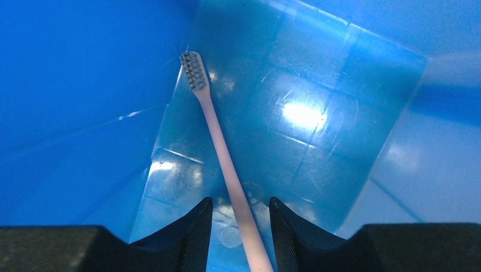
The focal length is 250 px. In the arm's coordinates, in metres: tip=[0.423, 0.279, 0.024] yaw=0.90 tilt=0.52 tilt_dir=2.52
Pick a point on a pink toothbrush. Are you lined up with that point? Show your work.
Pink toothbrush: pixel (226, 161)
Spot straight below the gripper: (241, 196)
Offset right in the picture ≈ -0.009 m
Offset up in the picture ≈ 0.022 m
Picture right, in the arm's axes = (cos(yaw), sin(yaw)) = (cos(0.90), sin(0.90)) = (0.622, 0.783)
Picture up, in the arm's axes = (-sin(yaw), cos(yaw)) = (-0.783, 0.622)
Move = offset right × picture right + offset up × picture up = -0.009 × (0.622, 0.783) + 0.022 × (-0.783, 0.622) = (-0.023, 0.007) m
Target = tip + move = (0.423, 0.279) + (-0.023, 0.007) = (0.400, 0.286) m
Length of the move = √((-0.023)² + 0.007²) = 0.024 m
Lined up (within 0.02 m)? 0.024 ≥ 0.02, so no
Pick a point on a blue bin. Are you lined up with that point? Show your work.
Blue bin: pixel (346, 119)
Spot straight below the gripper: (241, 196)
Offset right in the picture ≈ 0.060 m
Offset up in the picture ≈ 0.048 m
Picture right, in the arm's axes = (cos(yaw), sin(yaw)) = (cos(0.90), sin(0.90)) = (0.622, 0.783)
Picture up, in the arm's axes = (-sin(yaw), cos(yaw)) = (-0.783, 0.622)
Move = offset right × picture right + offset up × picture up = 0.060 × (0.622, 0.783) + 0.048 × (-0.783, 0.622) = (0.000, 0.077) m
Target = tip + move = (0.423, 0.279) + (0.000, 0.077) = (0.423, 0.356) m
Length of the move = √(0.000² + 0.077²) = 0.077 m
Lined up (within 0.02 m)? 0.077 ≥ 0.02, so no
